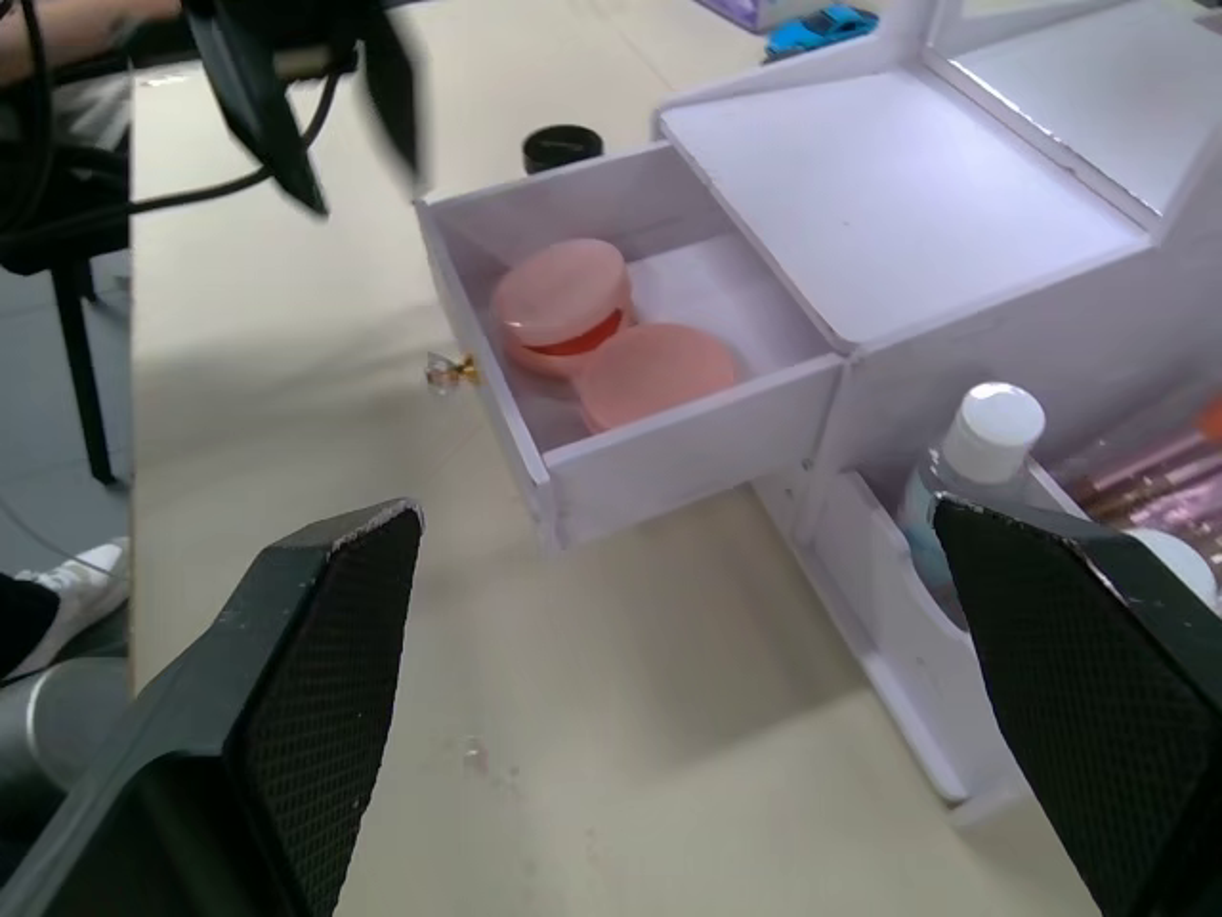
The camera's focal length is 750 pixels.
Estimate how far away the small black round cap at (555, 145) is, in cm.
48.7
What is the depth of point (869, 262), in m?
0.25
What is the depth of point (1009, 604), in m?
0.09
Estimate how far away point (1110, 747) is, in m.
0.07
